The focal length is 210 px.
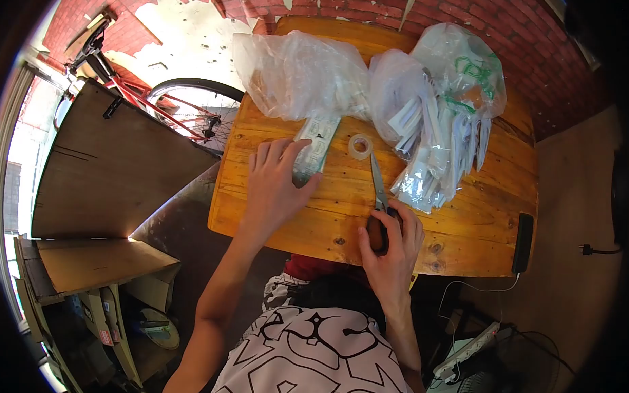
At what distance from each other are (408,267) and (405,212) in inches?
3.37

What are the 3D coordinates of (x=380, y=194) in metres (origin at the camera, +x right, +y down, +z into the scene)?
(0.119, -0.004, 0.364)

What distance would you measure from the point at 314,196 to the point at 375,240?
0.137 meters

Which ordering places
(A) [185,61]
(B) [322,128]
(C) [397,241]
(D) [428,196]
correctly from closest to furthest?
1. (C) [397,241]
2. (D) [428,196]
3. (B) [322,128]
4. (A) [185,61]

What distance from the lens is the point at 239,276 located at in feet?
1.023

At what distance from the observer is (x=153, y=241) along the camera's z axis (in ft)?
3.514

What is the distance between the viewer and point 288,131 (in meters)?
0.390

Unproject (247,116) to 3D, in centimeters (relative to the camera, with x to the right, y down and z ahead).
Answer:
(-13.9, -16.6, 39.6)

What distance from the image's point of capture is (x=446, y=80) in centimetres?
26.4

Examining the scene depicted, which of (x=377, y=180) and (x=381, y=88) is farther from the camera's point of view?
(x=377, y=180)

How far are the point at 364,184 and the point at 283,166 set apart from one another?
0.155 m

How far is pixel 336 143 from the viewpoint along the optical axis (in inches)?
15.02

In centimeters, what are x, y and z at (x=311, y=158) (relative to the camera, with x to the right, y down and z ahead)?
(-0.5, -6.8, 37.3)

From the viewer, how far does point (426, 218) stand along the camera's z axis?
36.1 centimetres

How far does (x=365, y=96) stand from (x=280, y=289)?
0.481 metres

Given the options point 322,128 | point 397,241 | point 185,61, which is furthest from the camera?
point 185,61

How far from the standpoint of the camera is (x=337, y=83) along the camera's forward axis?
365mm

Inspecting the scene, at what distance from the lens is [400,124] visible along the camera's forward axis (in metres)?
0.319

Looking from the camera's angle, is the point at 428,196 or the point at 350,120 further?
the point at 350,120

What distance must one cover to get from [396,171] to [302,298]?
346 mm

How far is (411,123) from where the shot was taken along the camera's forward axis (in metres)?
0.314

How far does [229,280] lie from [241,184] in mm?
179

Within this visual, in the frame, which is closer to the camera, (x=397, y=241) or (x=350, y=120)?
(x=397, y=241)
